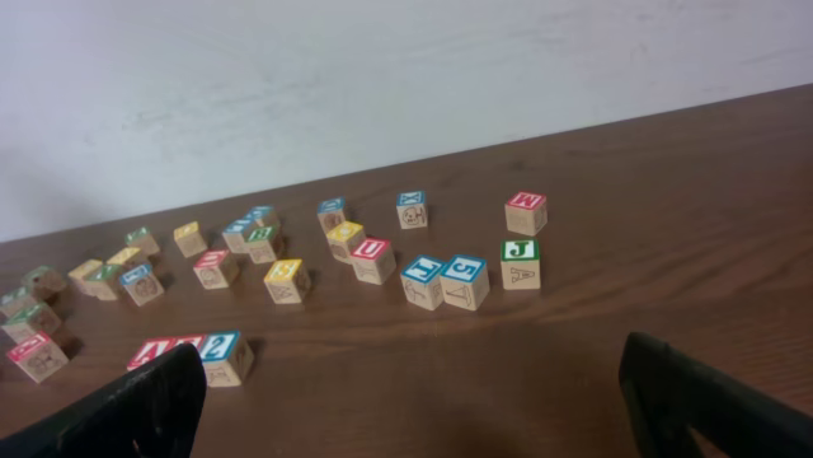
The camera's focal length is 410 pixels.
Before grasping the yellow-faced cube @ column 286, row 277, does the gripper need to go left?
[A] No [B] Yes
B
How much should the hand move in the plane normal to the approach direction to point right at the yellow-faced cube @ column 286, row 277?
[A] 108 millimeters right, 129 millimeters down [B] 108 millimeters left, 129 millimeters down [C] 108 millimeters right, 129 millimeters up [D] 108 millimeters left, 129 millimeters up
B
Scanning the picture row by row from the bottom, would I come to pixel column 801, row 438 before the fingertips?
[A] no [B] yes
B
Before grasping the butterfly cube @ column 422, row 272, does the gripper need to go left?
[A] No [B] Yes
A
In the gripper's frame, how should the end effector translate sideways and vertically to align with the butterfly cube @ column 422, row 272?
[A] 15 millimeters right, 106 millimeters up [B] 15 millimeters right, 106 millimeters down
B
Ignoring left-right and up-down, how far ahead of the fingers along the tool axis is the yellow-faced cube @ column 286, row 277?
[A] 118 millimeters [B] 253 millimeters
B
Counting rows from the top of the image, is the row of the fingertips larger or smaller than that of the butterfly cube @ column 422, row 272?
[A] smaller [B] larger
B
